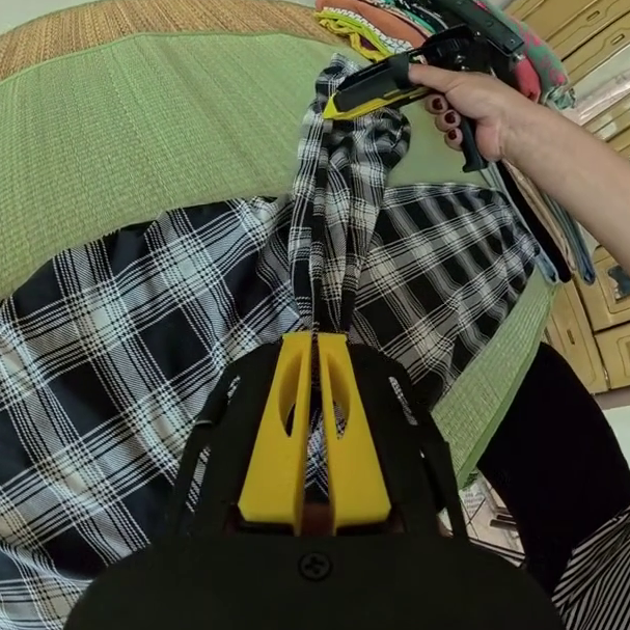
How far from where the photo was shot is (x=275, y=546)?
46 mm

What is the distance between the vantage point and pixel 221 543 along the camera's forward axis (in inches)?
1.78

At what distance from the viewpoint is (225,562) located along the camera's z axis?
0.138 feet

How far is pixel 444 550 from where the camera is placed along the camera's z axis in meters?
0.043

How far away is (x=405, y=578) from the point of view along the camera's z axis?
0.039 metres

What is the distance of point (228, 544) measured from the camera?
4.5 centimetres

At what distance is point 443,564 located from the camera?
0.132ft

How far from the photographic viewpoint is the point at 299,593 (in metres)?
0.037

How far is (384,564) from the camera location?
1.64 inches
